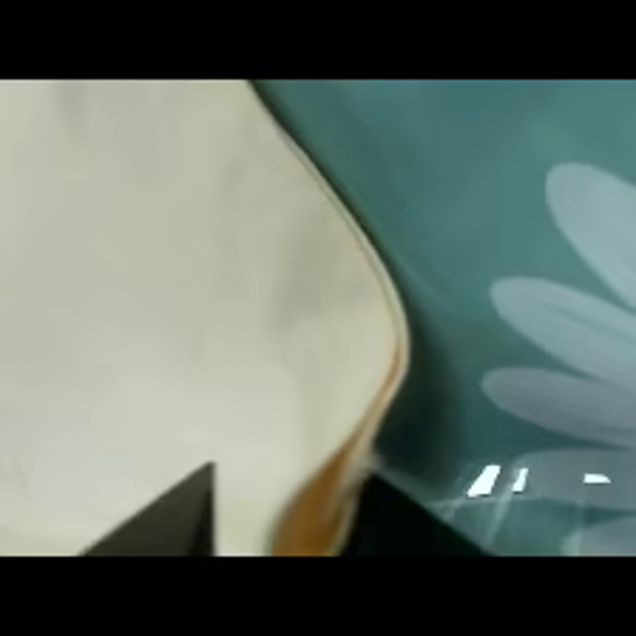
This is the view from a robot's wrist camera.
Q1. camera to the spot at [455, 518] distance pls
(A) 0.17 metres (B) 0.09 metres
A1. (A)

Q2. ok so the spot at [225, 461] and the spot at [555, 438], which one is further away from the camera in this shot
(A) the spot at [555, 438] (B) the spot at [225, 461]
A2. (B)

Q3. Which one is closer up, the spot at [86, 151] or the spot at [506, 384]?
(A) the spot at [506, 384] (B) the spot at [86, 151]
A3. (A)

